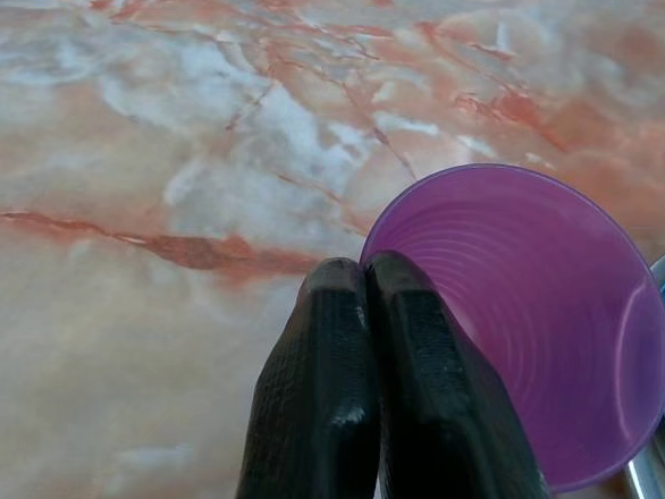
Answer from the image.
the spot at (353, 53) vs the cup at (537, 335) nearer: The cup at (537, 335).
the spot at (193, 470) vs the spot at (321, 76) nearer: The spot at (193, 470).
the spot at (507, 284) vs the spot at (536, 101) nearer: The spot at (507, 284).
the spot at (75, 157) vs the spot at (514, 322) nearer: The spot at (514, 322).
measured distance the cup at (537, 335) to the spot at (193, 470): 126 mm.
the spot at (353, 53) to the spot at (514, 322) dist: 193 mm.
